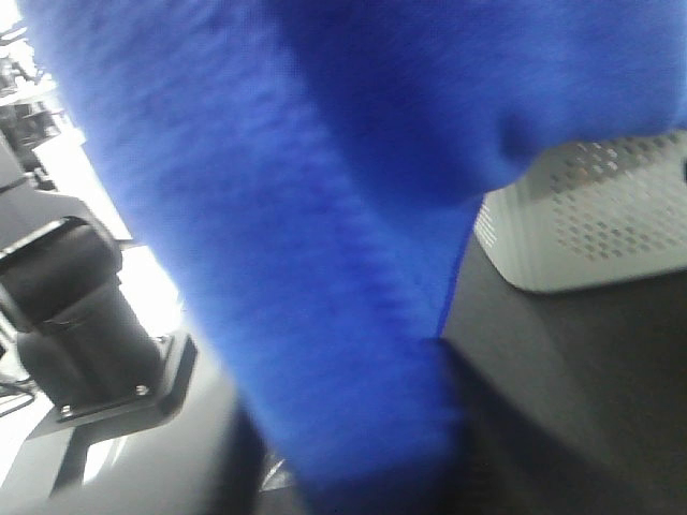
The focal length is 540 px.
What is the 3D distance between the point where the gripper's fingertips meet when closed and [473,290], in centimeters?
30.2

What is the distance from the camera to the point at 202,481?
0.066 m

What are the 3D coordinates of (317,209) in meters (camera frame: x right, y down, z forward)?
(-0.004, -0.004, 0.079)

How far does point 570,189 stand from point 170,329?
357 millimetres

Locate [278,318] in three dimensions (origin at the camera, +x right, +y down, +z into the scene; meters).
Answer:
(-0.010, 0.012, 0.080)

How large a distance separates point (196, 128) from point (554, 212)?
299mm

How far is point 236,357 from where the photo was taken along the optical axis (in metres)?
0.081

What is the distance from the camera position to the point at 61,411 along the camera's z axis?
435mm

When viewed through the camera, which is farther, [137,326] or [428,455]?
[137,326]

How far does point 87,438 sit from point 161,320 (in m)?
0.119

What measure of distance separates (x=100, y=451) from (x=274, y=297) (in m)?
0.405

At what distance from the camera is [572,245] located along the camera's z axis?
348 mm

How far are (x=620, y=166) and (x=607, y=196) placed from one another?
22 mm

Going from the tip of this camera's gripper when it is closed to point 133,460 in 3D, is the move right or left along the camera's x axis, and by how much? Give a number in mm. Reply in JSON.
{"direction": "left", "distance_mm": 28}

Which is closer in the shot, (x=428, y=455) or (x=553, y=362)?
(x=428, y=455)

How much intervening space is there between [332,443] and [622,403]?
0.282 metres

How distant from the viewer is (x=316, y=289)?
80 mm

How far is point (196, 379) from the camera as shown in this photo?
467 millimetres

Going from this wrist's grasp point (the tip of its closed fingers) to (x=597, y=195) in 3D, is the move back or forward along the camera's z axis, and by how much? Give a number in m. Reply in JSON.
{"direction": "forward", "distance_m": 0.199}

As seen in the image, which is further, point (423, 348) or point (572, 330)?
point (572, 330)

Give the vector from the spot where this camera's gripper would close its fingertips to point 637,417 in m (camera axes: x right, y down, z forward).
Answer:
(0.161, 0.067, 0.178)

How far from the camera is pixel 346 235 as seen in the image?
0.080m

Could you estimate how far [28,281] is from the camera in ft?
1.260

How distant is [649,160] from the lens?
0.299m

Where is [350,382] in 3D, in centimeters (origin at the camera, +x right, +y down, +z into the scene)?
(0.1, 2.2, 8.2)
